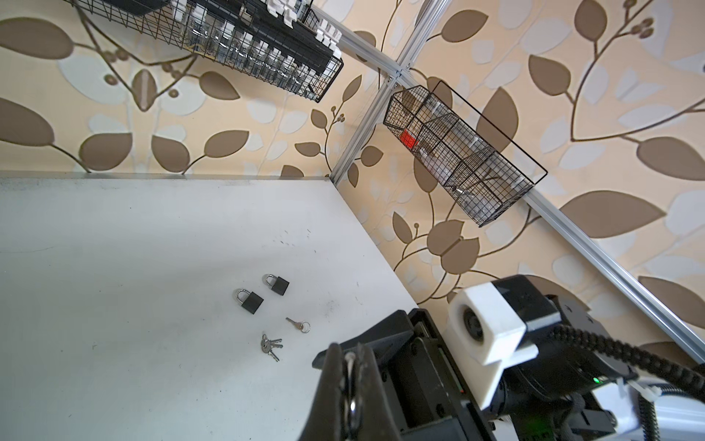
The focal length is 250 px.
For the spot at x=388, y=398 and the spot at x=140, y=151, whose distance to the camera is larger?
The spot at x=140, y=151.
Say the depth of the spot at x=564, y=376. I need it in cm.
Approximately 18 cm.
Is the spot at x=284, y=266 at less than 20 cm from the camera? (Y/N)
N.
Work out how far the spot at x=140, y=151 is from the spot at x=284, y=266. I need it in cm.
Approximately 38 cm.
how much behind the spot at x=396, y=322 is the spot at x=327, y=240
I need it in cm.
Approximately 52 cm.
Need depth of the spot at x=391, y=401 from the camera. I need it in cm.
Approximately 19 cm.
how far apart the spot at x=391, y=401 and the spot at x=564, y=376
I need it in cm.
Approximately 13 cm.
